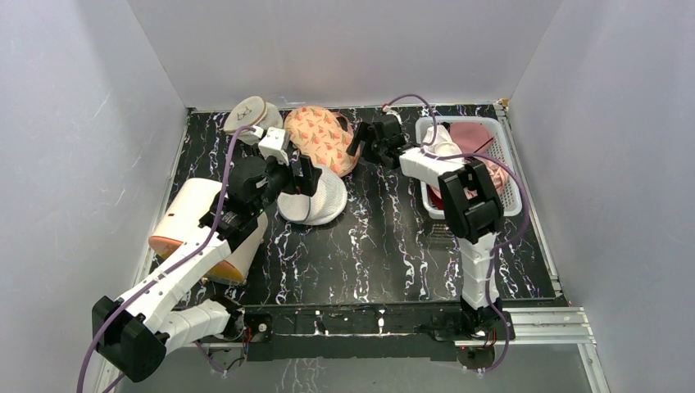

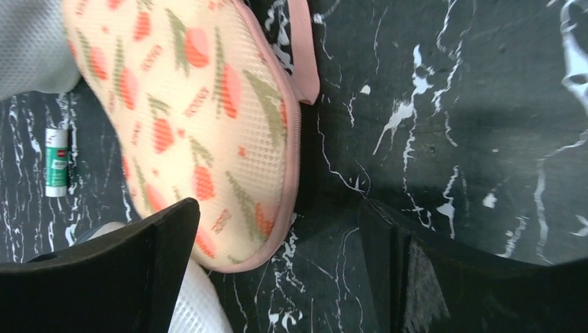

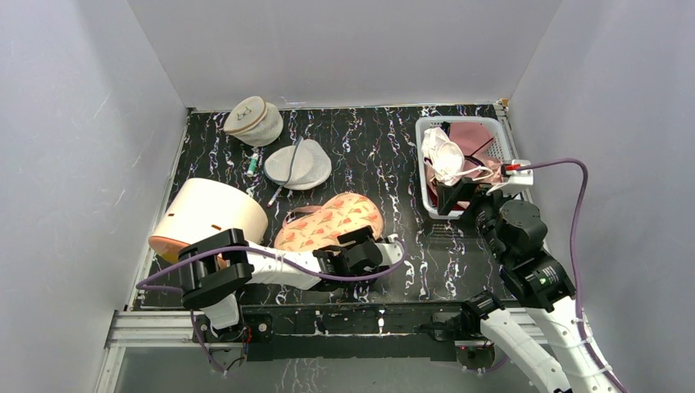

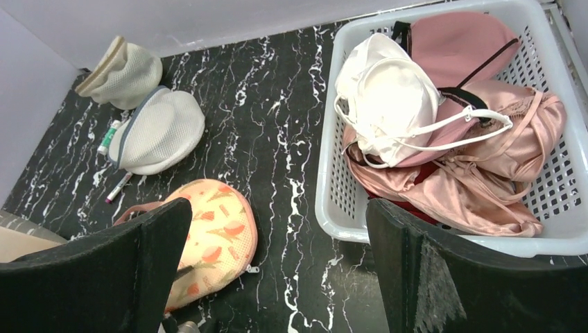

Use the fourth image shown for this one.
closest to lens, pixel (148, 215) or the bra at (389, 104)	pixel (148, 215)
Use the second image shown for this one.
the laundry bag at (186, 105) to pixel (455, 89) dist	15.5 centimetres
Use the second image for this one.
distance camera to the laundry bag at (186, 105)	18.7 centimetres
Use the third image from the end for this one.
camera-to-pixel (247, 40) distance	15.7 centimetres
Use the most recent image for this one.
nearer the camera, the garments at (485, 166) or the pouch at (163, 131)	the garments
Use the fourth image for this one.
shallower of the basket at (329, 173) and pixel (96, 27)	the basket at (329, 173)
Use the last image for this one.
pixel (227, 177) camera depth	52.8 centimetres
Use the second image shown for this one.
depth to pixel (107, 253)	7.7 centimetres
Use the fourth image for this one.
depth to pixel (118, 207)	57.1 centimetres
